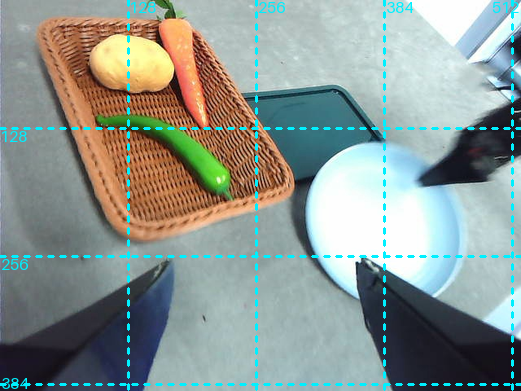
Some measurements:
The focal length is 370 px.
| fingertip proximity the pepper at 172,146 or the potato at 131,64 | The pepper. |
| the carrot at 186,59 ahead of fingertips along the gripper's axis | 36.8 cm. |
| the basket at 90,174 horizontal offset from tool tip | Left: 15.1 cm. |
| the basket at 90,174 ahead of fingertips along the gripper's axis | 19.1 cm. |
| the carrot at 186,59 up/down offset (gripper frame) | Up: 6.9 cm. |
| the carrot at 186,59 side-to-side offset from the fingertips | Left: 9.9 cm. |
